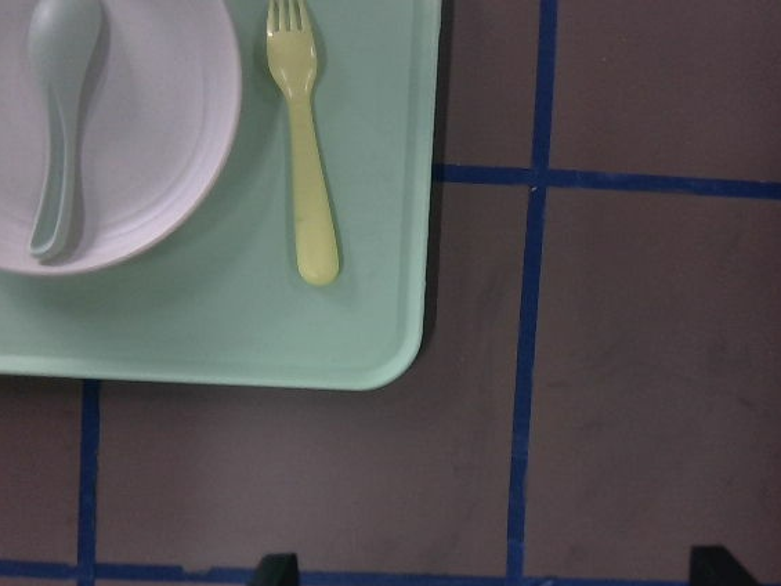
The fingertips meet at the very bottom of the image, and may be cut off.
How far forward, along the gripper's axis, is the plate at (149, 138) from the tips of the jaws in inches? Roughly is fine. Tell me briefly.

8 inches in the pointing direction.

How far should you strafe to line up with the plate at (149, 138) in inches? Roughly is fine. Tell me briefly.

7 inches left to line up with the plate at (149, 138).

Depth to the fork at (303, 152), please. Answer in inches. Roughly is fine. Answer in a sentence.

The depth is 14 inches.

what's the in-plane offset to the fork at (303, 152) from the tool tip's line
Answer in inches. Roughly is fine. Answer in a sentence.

You'd go 4 inches left and 5 inches up.

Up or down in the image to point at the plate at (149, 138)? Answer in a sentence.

Nudge it up.

